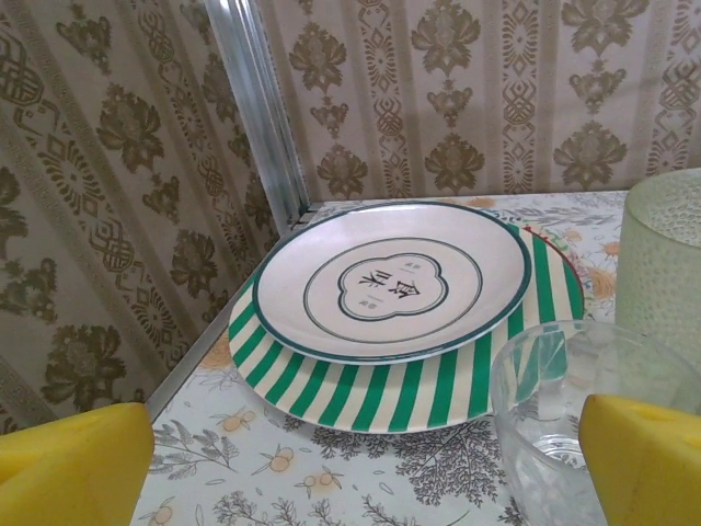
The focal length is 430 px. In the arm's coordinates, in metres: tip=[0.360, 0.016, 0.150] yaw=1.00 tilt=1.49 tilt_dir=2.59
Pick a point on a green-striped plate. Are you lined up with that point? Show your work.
Green-striped plate: pixel (416, 389)
Where the gripper would land if it went straight down: below the image
Gap right in the image ≈ 0.013 m
Gap up in the image ≈ 0.111 m
Image right, in the arm's axes = (cos(yaw), sin(yaw)) = (cos(1.00), sin(1.00)) = (0.540, 0.841)
Image up, in the arm's axes = (-sin(yaw), cos(yaw)) = (-0.841, 0.540)
Move = gap right × image right + gap up × image up = 0.013 × (0.540, 0.841) + 0.111 × (-0.841, 0.540) = (-0.086, 0.071) m
Goal = tip + move = (0.360, 0.016) + (-0.086, 0.071) = (0.274, 0.087) m
Length of the move = √((-0.086)² + 0.071²) = 0.112 m
Lined up (within 0.02 m)? 0.112 ≥ 0.02, so no
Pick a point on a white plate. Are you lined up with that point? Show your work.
White plate: pixel (391, 281)
Where the gripper would land if it went straight down: below the image
Gap right in the image ≈ 0.007 m
Gap up in the image ≈ 0.211 m
Image right, in the arm's axes = (cos(yaw), sin(yaw)) = (cos(1.00), sin(1.00)) = (0.540, 0.841)
Image up, in the arm's axes = (-sin(yaw), cos(yaw)) = (-0.841, 0.540)
Move = gap right × image right + gap up × image up = 0.007 × (0.540, 0.841) + 0.211 × (-0.841, 0.540) = (-0.174, 0.120) m
Goal = tip + move = (0.360, 0.016) + (-0.174, 0.120) = (0.186, 0.136) m
Length of the move = √((-0.174)² + 0.120²) = 0.211 m
Lined up (within 0.02 m)? 0.211 ≥ 0.02, so no
